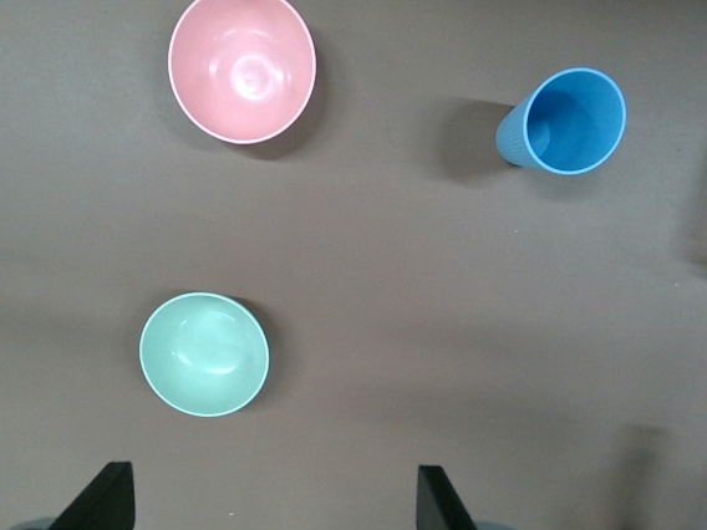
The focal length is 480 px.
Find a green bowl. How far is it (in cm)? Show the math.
Location: (204, 353)
Endpoints: (140, 354), (268, 354)
Span in the image = 268 − 140 = 128 px
Physical span ≈ 13.5 cm
Depth = focal length × physical span ÷ span in the image = 480 × 13.5 ÷ 128 = 50.6 cm
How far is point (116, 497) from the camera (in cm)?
13.6
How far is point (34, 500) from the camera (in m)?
0.605
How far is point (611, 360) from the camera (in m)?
0.539
